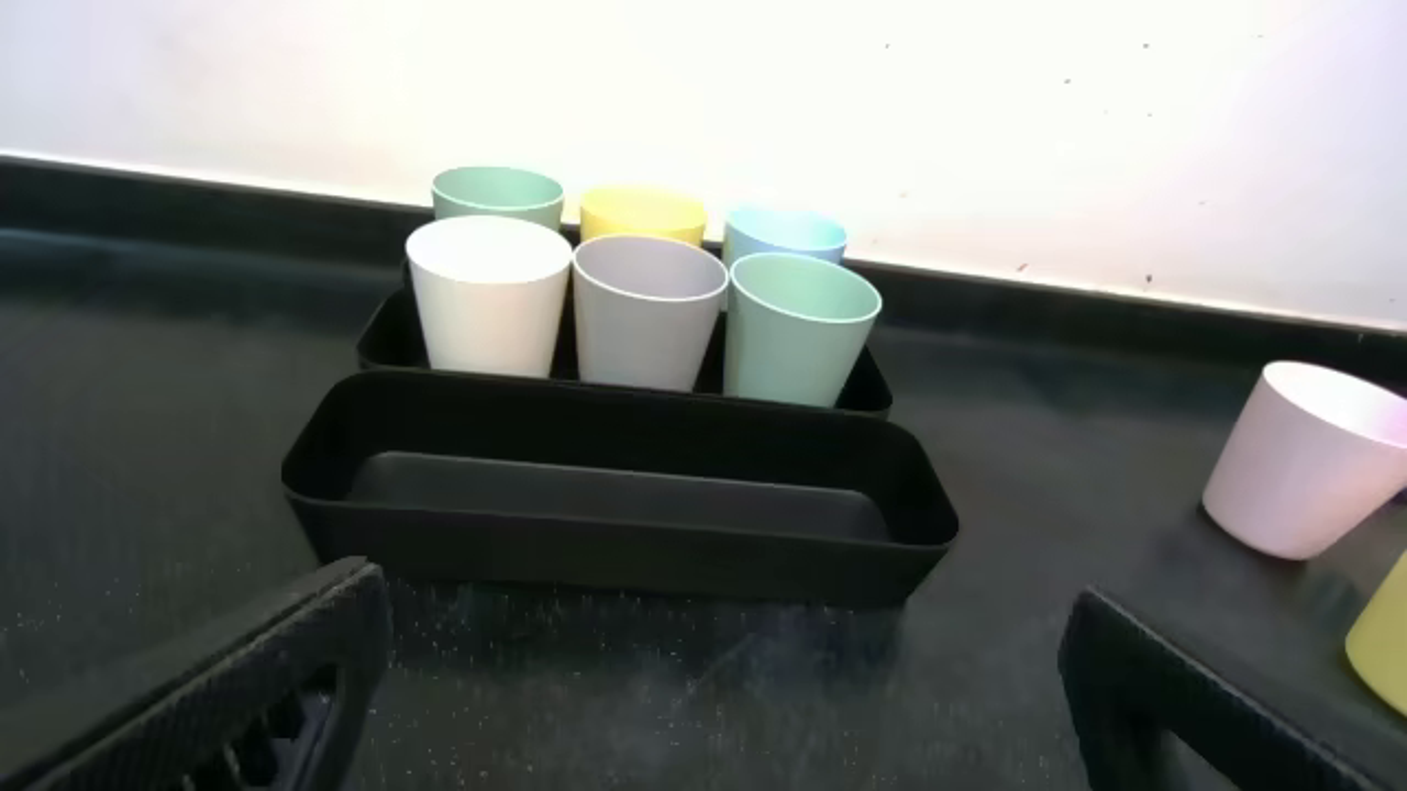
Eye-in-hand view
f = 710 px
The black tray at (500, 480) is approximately 9.4 centimetres in width.
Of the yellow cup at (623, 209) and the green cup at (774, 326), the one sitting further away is the yellow cup.
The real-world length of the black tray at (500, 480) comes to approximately 28.2 centimetres.
